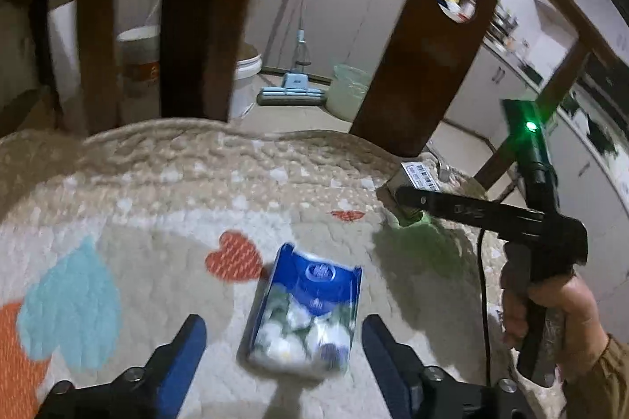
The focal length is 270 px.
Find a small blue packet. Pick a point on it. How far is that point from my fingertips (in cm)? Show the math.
Where the fingertips would meet: pixel (283, 319), depth: about 13.1 cm
Small blue packet: pixel (304, 327), depth: about 13.9 cm
Forward = object depth - fingertip depth = 13.9 - 13.1 = 0.8 cm
Right of the fingertips: about 1.1 cm
Down from the fingertips: about 0.7 cm
Distance = sqrt(forward^2 + right^2 + down^2) = sqrt(0.8^2 + 1.1^2 + 0.7^2) = 1.5 cm
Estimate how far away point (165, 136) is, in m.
0.195
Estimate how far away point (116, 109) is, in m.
0.163
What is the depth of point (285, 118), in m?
1.053
